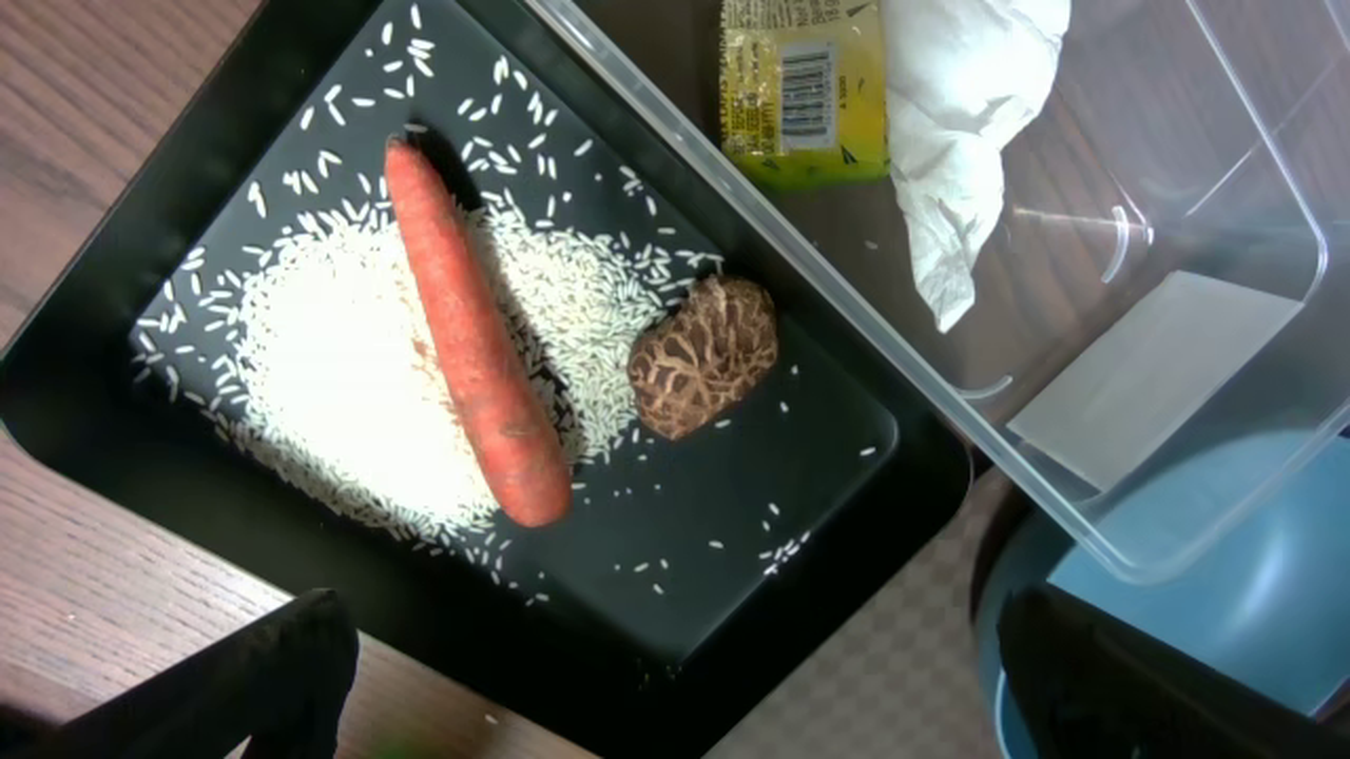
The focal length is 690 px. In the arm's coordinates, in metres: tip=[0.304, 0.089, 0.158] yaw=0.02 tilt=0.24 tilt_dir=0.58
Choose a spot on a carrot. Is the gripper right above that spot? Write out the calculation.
Carrot: at (513, 439)
Where the gripper would land: (584, 327)
Gap right in the image ≈ -0.027 m
Gap up in the image ≈ -0.031 m
Image right, in the arm's axes = (cos(yaw), sin(yaw)) = (cos(0.02), sin(0.02)) = (1.000, 0.020)
Image up, in the arm's axes = (-sin(yaw), cos(yaw)) = (-0.020, 1.000)
Move = gap right × image right + gap up × image up = -0.027 × (1.000, 0.020) + (-0.031) × (-0.020, 1.000) = (-0.026, -0.032) m
Goal = tip + move = (0.304, 0.089) + (-0.026, -0.032) = (0.278, 0.057) m
Distance to move = √((-0.026)² + (-0.032)²) = 0.041 m
Lined up (within 0.02 m)? 0.041 ≥ 0.02, so no
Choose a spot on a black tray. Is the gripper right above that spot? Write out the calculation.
Black tray: at (635, 667)
Where the gripper would land: (584, 327)
Gap right in the image ≈ 0.019 m
Gap up in the image ≈ -0.160 m
Image right, in the arm's axes = (cos(yaw), sin(yaw)) = (cos(0.02), sin(0.02)) = (1.000, 0.020)
Image up, in the arm's axes = (-sin(yaw), cos(yaw)) = (-0.020, 1.000)
Move = gap right × image right + gap up × image up = 0.019 × (1.000, 0.020) + (-0.160) × (-0.020, 1.000) = (0.022, -0.160) m
Goal = tip + move = (0.304, 0.089) + (0.022, -0.160) = (0.326, -0.071) m
Distance to move = √(0.022² + (-0.160)²) = 0.162 m
Lined up (within 0.02 m)? 0.162 ≥ 0.02, so no
